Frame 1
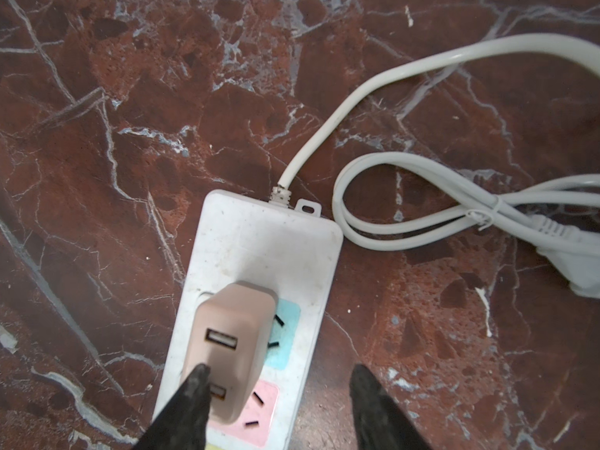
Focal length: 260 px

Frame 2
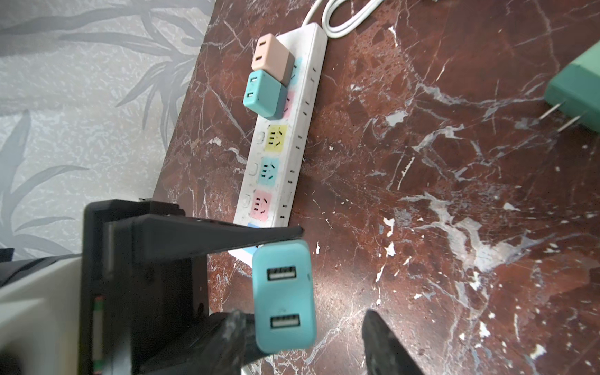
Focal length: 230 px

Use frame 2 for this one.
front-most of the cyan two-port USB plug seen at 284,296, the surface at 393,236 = The cyan two-port USB plug seen at 284,296
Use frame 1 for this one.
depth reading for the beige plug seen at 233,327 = 3.7 inches
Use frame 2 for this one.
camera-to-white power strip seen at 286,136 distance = 11.6 inches
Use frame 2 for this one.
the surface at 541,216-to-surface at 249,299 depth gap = 6.5 inches
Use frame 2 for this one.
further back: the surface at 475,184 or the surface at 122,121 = The surface at 122,121
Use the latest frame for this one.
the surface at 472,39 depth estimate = 8.3 inches
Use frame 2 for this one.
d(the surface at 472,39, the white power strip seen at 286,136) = 8.0 inches
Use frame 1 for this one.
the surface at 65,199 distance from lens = 7.1 inches
